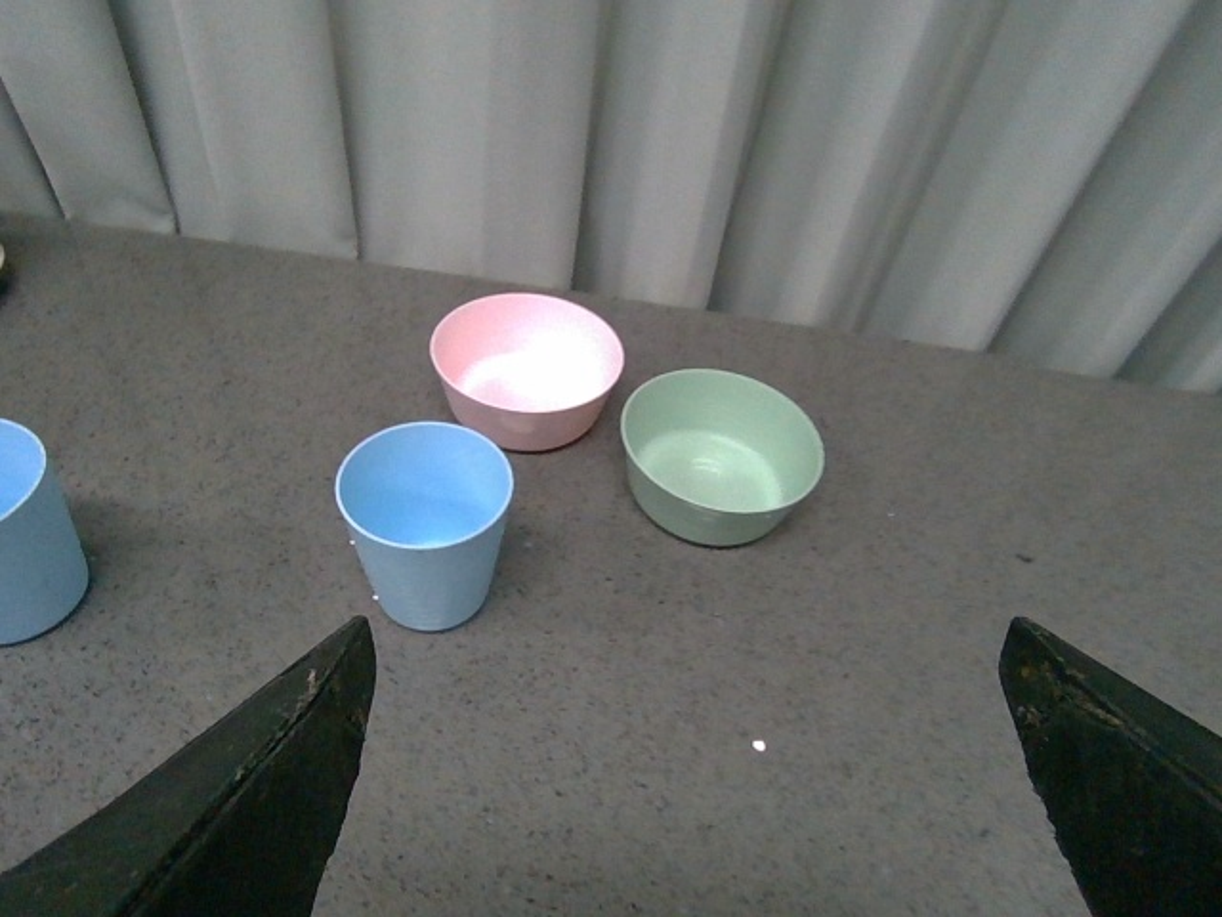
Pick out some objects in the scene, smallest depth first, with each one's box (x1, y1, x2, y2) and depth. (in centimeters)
blue plastic cup: [0, 418, 90, 646], 32.6 cm
blue plastic cup: [336, 422, 514, 632], 38.8 cm
green bowl: [621, 369, 825, 546], 49.3 cm
pink bowl: [430, 292, 624, 451], 52.6 cm
gray curtain: [0, 0, 1222, 392], 55.0 cm

